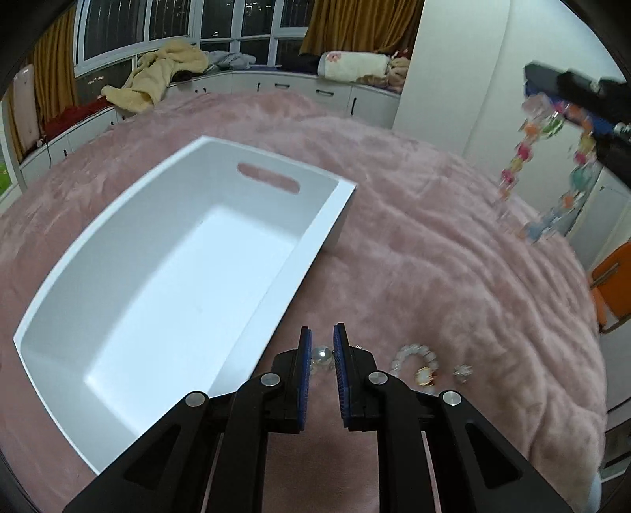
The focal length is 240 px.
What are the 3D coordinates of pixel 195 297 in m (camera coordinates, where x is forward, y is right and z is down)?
(0.225, -0.125, 0.026)

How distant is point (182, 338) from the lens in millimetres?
198

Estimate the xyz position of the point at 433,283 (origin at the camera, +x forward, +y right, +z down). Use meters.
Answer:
(0.276, 0.142, 0.013)

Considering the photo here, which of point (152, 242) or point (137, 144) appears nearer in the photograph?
point (152, 242)

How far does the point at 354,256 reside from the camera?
0.948 ft

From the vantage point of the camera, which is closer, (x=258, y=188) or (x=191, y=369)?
(x=191, y=369)

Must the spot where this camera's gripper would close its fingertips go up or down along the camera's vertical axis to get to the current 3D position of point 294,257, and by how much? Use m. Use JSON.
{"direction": "up", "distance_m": 0.044}

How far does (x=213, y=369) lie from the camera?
0.623 feet

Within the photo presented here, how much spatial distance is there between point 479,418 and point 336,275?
224 millimetres

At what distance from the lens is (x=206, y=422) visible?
0.058m

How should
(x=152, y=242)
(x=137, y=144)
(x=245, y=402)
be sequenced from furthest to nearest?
(x=137, y=144) → (x=152, y=242) → (x=245, y=402)

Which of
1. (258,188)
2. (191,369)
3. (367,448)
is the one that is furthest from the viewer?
(258,188)

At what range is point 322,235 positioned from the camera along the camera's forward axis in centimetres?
17.0

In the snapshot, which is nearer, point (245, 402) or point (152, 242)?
point (245, 402)

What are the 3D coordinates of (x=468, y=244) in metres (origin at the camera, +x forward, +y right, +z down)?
(0.330, 0.239, -0.045)

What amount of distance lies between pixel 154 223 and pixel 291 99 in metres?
0.618

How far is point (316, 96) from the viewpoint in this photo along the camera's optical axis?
135.9 centimetres

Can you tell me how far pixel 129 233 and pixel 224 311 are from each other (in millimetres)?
122

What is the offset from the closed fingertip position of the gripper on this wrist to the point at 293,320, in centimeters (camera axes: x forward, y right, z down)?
(10.0, -2.4, 1.1)

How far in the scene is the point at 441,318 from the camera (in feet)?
0.808

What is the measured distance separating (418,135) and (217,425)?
129.6cm

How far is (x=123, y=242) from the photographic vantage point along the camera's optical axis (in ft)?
0.547

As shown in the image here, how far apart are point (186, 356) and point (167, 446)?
0.544ft

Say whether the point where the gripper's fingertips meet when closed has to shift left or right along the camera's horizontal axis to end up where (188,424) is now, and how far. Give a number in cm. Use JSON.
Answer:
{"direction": "left", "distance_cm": 3.7}

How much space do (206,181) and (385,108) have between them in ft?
4.707

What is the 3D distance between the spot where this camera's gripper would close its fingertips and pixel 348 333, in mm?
106

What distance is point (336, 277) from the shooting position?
267 mm
